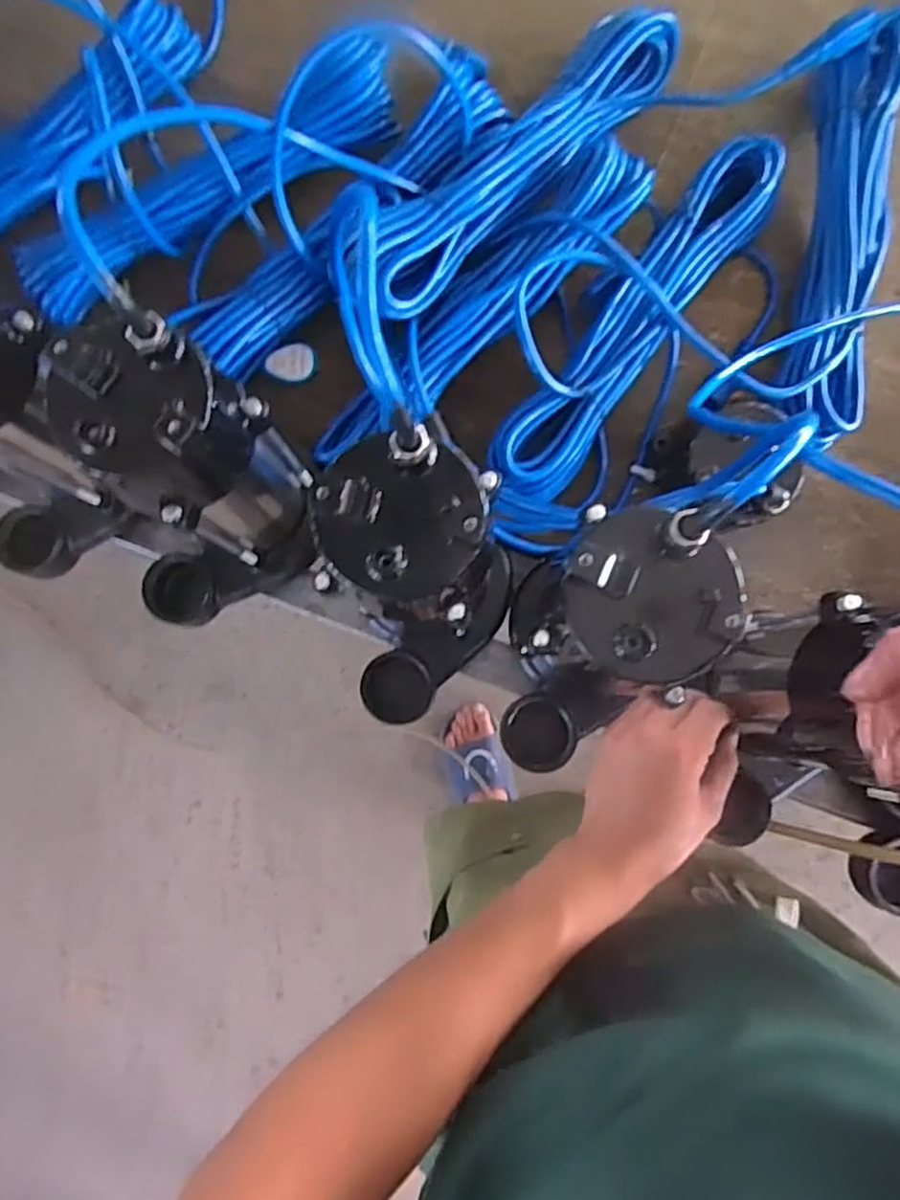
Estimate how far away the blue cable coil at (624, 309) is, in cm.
56.2
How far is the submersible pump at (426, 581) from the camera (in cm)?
44.2
